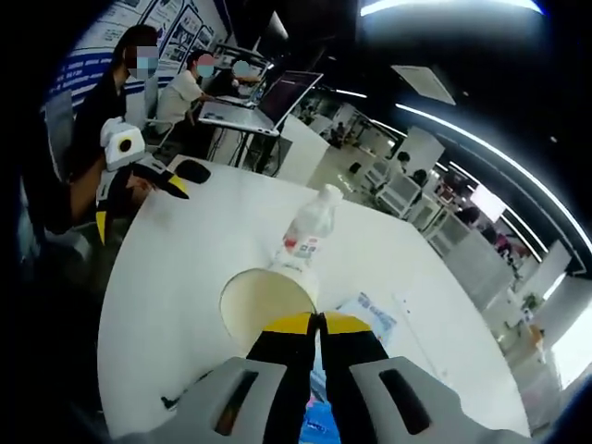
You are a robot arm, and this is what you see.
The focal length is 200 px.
pixel [159, 218] camera depth: 0.29 m
closer to camera (pixel [268, 142] vs pixel [373, 323]): Pixel [373, 323]
pixel [274, 126] camera distance: 0.56 m
